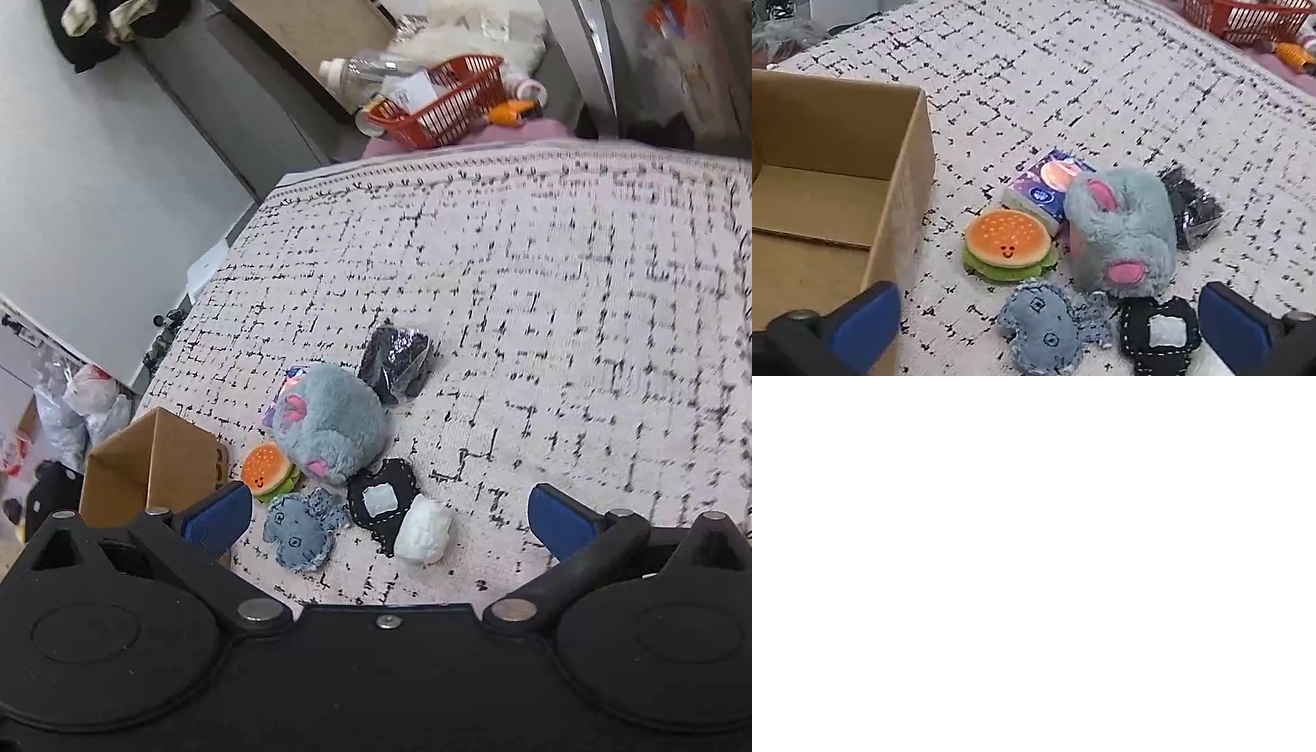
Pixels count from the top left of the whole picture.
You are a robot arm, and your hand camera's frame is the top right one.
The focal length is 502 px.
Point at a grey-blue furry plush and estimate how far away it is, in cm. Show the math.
Pixel: (1118, 234)
Edges: (1068, 237), (1174, 227)
Span in the image = sqrt((1174 - 1068)^2 + (237 - 227)^2) = 106 px
True span: about 7.0 cm
Depth = focal length * true span / span in the image = 502 * 7.0 / 106 = 33.2 cm
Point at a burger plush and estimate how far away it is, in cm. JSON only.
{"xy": [1008, 244], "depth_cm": 32.8}
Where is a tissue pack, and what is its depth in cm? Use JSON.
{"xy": [1046, 186], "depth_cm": 38.0}
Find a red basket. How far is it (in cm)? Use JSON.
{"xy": [1244, 11], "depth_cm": 63.1}
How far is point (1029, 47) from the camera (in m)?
0.536
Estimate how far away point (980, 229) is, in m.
0.336
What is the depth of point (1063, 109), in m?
0.481
